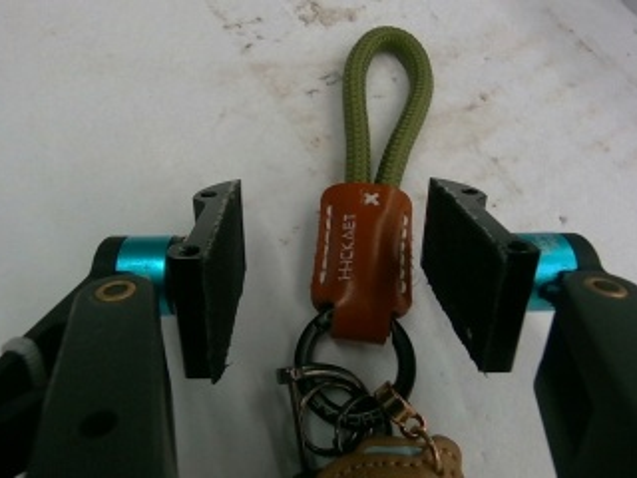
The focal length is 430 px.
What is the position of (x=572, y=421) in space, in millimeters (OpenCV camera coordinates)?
(36, 26, 63)

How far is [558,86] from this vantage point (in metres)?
0.153

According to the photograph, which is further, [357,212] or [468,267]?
[357,212]

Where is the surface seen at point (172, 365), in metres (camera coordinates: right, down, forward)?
(-0.033, 0.028, 0.095)

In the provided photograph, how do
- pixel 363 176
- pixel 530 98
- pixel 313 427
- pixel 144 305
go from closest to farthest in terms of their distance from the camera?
pixel 144 305
pixel 313 427
pixel 363 176
pixel 530 98

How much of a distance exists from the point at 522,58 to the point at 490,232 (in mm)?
112

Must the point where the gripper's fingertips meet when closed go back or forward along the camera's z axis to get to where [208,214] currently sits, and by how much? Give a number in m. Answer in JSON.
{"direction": "back", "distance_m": 0.032}

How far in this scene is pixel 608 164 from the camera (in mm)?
141

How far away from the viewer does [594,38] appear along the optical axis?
167 mm

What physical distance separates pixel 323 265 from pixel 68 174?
72mm

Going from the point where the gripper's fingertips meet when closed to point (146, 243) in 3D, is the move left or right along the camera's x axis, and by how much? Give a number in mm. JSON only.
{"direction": "left", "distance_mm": 35}

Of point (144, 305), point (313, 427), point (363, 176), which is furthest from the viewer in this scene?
point (363, 176)

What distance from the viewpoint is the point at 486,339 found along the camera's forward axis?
0.076 m

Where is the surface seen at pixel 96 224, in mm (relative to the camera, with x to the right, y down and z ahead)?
(-56, -4, 107)

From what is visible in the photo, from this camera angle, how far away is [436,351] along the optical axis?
107mm

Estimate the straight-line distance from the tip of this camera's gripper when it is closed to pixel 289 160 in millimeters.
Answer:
33

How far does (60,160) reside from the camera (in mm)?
113

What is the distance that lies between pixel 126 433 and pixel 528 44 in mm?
177

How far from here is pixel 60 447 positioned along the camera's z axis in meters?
0.043

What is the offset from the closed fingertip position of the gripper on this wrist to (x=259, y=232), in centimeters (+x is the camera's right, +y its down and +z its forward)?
(-1.9, -0.8, 0.1)

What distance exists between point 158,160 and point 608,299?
0.349 feet

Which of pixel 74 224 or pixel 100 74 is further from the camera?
pixel 100 74

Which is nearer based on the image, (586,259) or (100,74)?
(586,259)

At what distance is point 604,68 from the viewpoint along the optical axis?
161 millimetres

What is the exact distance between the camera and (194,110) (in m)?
0.126

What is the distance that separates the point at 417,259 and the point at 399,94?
0.189 ft
